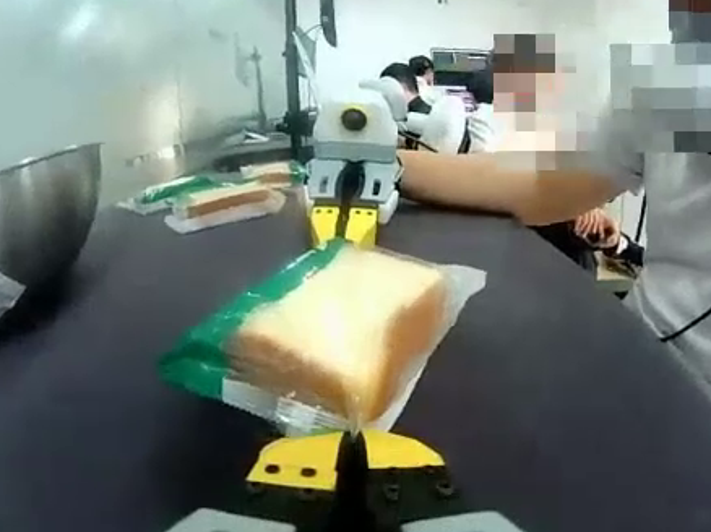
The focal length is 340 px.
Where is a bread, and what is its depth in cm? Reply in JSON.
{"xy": [336, 344], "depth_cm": 13.2}
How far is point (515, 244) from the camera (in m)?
0.315
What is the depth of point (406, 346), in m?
0.147
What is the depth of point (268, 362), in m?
0.127
